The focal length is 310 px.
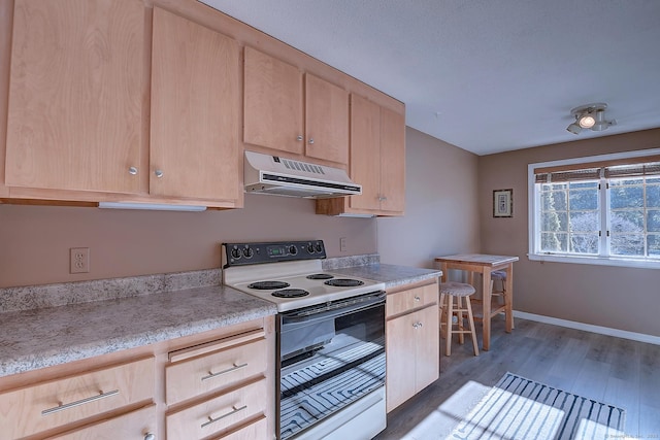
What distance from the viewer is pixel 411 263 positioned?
344 cm

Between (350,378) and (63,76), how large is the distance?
6.29 feet

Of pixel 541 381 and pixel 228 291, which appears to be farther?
pixel 541 381

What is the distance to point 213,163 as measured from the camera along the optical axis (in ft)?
5.17

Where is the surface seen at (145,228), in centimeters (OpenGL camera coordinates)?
(-96, -4, -163)

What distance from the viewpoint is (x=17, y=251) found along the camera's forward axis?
4.29 feet

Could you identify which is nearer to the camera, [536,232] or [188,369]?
[188,369]

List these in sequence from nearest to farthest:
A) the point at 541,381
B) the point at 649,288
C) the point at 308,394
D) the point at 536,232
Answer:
the point at 308,394 < the point at 541,381 < the point at 649,288 < the point at 536,232

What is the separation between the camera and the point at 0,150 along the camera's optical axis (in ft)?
3.51

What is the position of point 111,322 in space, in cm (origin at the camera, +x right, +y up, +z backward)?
(-81, -38, -116)

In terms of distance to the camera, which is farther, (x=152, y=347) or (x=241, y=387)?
(x=241, y=387)

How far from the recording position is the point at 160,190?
1.41m

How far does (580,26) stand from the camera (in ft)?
5.49

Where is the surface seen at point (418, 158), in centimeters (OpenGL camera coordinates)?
(101, 71, -356)

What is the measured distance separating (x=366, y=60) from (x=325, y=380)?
1.96 meters

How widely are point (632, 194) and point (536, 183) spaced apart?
37.6 inches

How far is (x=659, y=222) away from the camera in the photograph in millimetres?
3428

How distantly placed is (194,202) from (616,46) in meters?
2.57

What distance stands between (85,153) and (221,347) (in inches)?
36.7

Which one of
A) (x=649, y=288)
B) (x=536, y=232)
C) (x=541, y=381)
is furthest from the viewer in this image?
(x=536, y=232)

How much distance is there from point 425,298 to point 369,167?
3.53ft

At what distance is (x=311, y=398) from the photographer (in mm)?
1571

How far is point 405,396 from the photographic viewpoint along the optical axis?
7.10 feet
